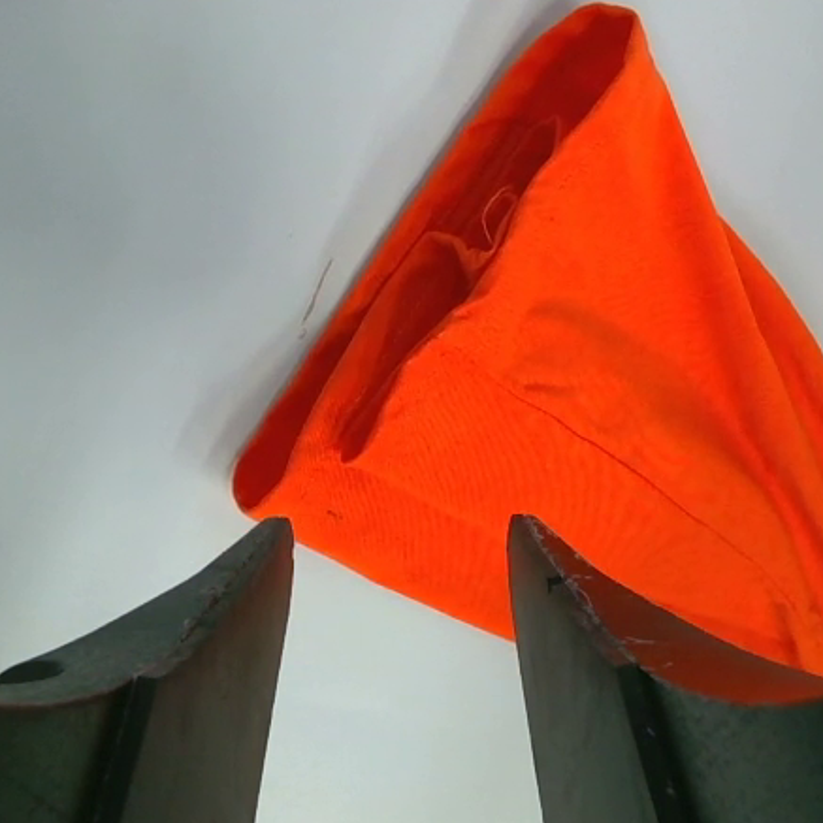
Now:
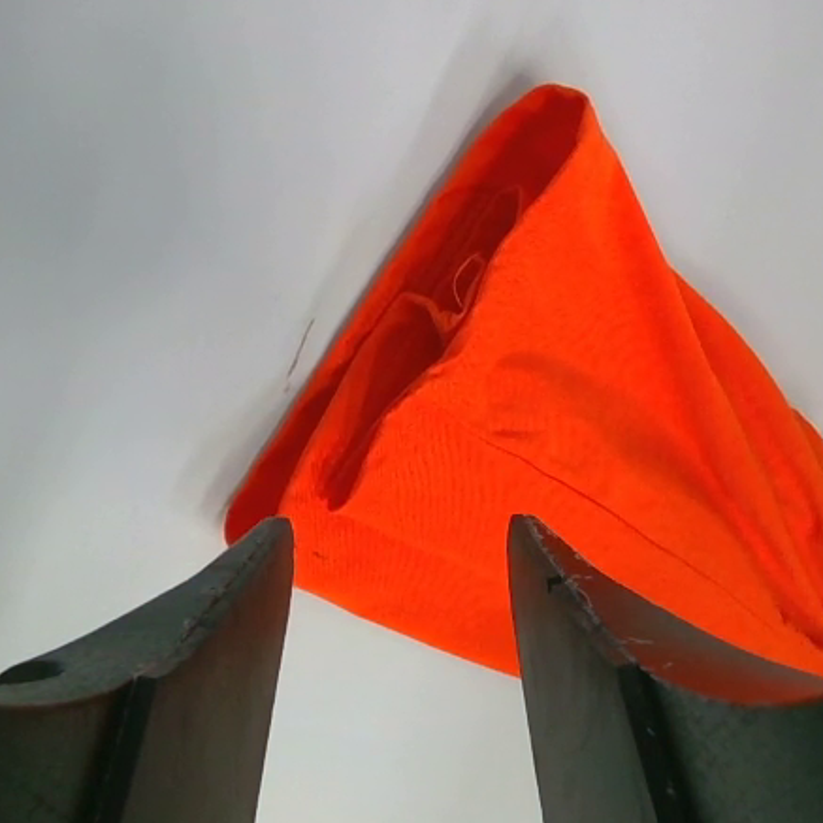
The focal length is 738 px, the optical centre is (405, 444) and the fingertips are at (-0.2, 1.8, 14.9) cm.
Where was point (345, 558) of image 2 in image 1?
[361, 517]
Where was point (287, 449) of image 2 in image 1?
[300, 396]
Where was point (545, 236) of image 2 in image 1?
[584, 169]
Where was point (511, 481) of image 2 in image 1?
[539, 439]
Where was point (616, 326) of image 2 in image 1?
[658, 276]
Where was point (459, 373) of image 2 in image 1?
[487, 316]
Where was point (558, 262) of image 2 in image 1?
[597, 200]
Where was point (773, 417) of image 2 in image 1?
[820, 390]
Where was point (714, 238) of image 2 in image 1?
[767, 191]
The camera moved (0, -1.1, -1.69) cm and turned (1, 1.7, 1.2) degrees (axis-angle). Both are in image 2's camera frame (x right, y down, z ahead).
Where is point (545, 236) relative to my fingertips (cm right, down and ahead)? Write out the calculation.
Same point in image 1: (584, 169)
Lens distortion: small
Corrected for the turn = (584, 169) rotated by (-1, -1.7, -1.2) degrees = (554, 182)
Shift in y = 182 − 236 = -54 px
Pixels from centre = 182 − 444 = -262 px
Depth = (focal length × move down − pixels from centre × move ahead) / shift = (738 × (-1.1) − (-262) × (-1.69)) / (-54) = (-811.8 − 442.78) / (-54) = -1254.58 / (-54) = 23.2 cm
Right of the camera = (x − centre x) × depth / focal length = (545 − 405) × 23.2 / 738 = 4.4 cm
Down from the camera = (y − centre y) × depth / focal length = (236 − 444) × 23.2 / 738 = -6.5 cm
Offset = (right, down, depth) − fingertips = (4.4, -6.5, 23.2) − (-0.2, 1.8, 14.9) = (4.6, -8.3, 8.3) cm
Would closing now pinch that exact spot? no
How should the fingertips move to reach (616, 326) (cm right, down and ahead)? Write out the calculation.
Same point in image 1: (658, 276)
Lens distortion: small
Corrected for the turn = (658, 276) rotated by (-1, -1.7, -1.2) degrees = (629, 286)
Shift in y = 286 − 326 = -40 px
Pixels from centre = 286 − 444 = -158 px
Depth = (focal length × move down − pixels from centre × move ahead) / shift = (738 × (-1.1) − (-158) × (-1.69)) / (-40) = (-811.8 − 267.02) / (-40) = -1078.82 / (-40) = 27.0 cm
Right of the camera = (x − centre x) × depth / focal length = (616 − 405) × 27.0 / 738 = 7.7 cm
Down from the camera = (y − centre y) × depth / focal length = (326 − 444) × 27.0 / 738 = -4.3 cm
Offset = (right, down, depth) − fingertips = (7.7, -4.3, 27.0) − (-0.2, 1.8, 14.9) = (7.9, -6.1, 12.1) cm
Would closing now pinch that exact spot? no
